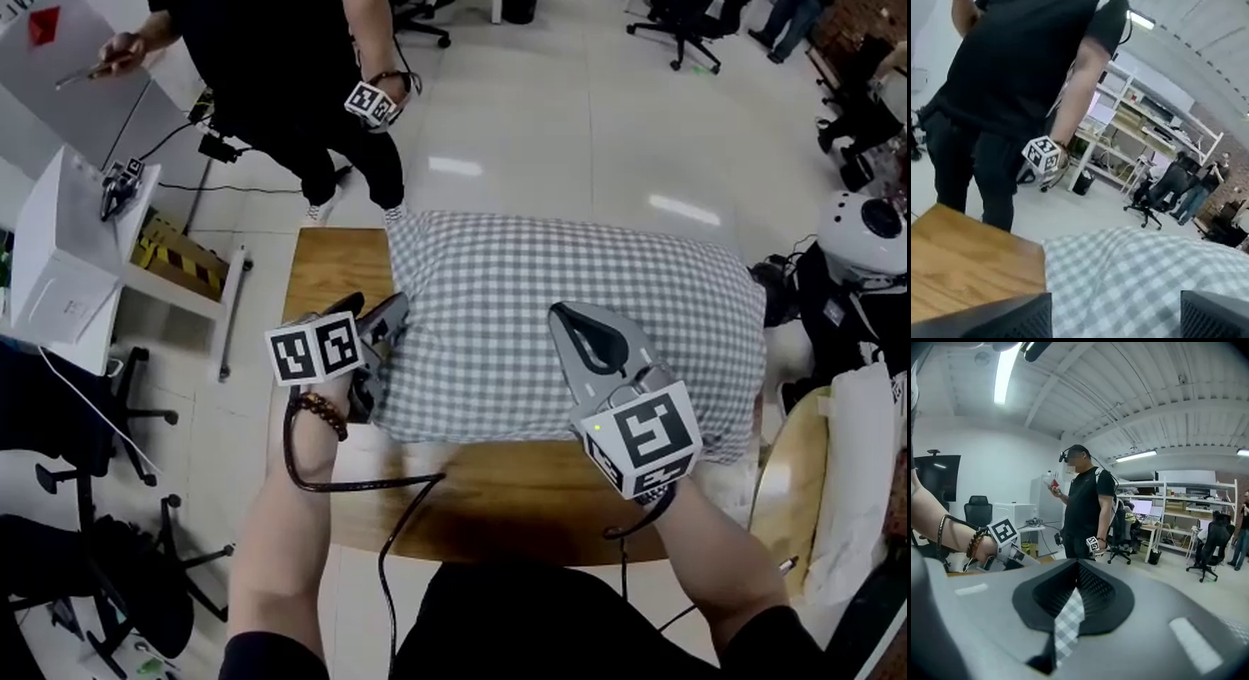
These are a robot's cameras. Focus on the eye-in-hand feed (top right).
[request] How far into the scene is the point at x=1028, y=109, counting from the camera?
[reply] Approximately 55.4 centimetres.
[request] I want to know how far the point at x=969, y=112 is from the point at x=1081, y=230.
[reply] Around 125.8 centimetres, point to point.
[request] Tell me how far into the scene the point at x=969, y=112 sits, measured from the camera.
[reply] I'd say 53.1 centimetres.
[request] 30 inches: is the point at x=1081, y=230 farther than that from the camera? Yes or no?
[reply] yes
